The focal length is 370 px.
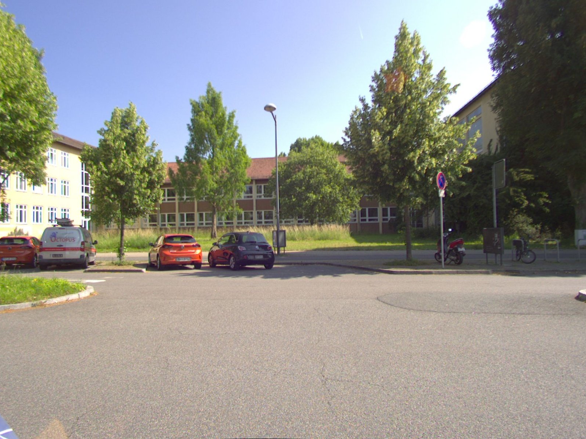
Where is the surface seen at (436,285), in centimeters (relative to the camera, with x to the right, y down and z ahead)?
(348, 156, 924)

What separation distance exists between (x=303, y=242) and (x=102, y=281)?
19615 mm

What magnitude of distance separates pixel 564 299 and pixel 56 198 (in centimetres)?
5045

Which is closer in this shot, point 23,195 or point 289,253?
point 289,253

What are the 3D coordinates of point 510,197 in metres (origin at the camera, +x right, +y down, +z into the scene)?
(15.00, -1.47, 26.61)

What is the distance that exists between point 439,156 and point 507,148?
1785 centimetres

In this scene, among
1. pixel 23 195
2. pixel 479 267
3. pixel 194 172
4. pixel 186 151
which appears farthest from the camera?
pixel 23 195

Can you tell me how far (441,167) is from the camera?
1354 cm

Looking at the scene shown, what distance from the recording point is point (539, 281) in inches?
397

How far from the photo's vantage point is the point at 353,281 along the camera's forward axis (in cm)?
1008

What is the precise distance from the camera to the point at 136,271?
42.1 ft

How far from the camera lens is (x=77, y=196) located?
47.4 metres

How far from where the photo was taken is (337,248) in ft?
75.0

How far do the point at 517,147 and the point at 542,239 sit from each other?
765 cm

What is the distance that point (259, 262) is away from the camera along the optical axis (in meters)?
13.6

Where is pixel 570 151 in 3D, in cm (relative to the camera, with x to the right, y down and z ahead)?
(1471, -354, 2068)

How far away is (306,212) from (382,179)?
20.2 m

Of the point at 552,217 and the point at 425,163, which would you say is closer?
the point at 425,163

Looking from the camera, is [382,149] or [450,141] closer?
[382,149]

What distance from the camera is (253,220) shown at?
50.3 metres

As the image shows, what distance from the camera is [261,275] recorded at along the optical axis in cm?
1171

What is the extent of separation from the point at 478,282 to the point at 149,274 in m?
10.2

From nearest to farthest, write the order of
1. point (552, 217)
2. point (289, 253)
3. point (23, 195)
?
point (289, 253)
point (552, 217)
point (23, 195)
